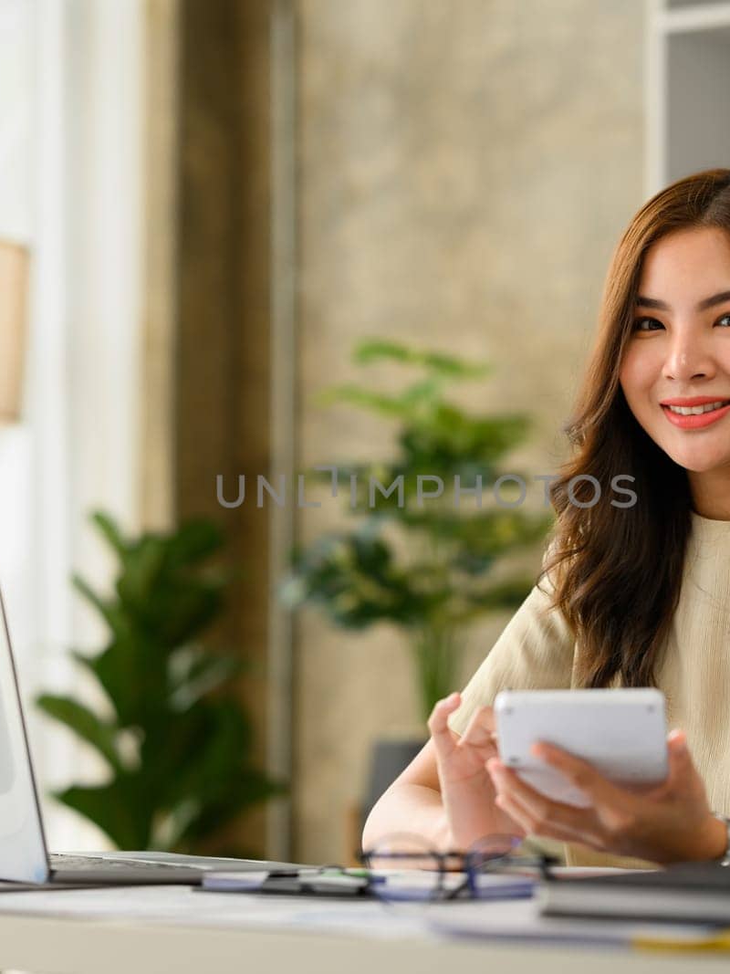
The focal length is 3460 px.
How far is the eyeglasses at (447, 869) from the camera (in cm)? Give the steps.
Opposite edges: (368, 875), (560, 865)
Real size ≈ 13.3 cm
Size in pixels = sqrt((560 - 368)^2 + (875 - 865)^2) = 192 px
Depth = focal length * real size / size in pixels = 3460 * 13.3 / 192 = 239.7 cm
